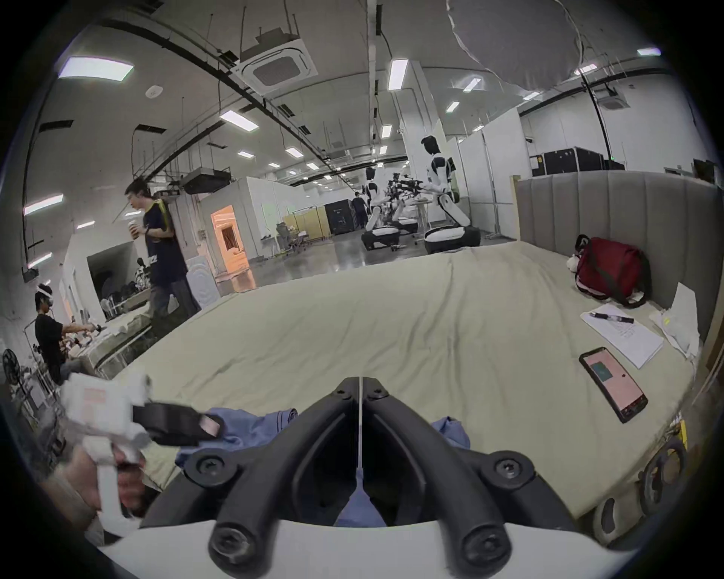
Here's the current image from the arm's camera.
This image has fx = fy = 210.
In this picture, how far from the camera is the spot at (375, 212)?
12.4 ft

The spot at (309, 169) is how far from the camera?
23.5 ft

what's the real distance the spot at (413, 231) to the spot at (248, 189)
18.1 ft

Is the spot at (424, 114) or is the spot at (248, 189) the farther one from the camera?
the spot at (248, 189)

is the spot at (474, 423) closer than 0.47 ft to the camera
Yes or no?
no

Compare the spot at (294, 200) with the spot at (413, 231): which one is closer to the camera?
the spot at (413, 231)

